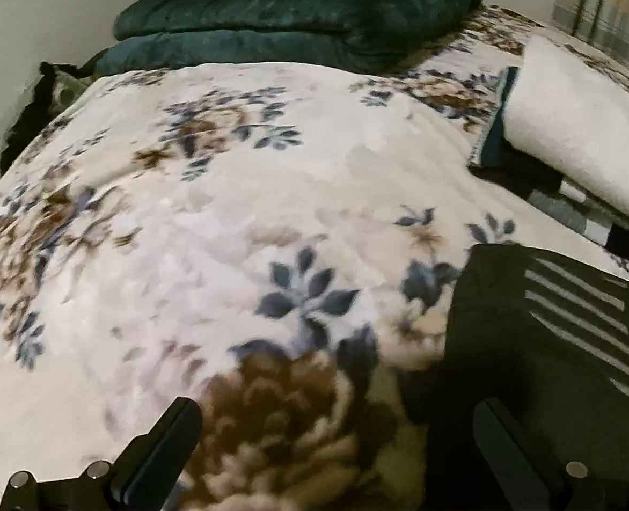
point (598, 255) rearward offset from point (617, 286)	45 mm.
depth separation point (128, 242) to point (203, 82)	231 mm.
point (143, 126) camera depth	497 mm.
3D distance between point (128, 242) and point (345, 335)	271 mm.
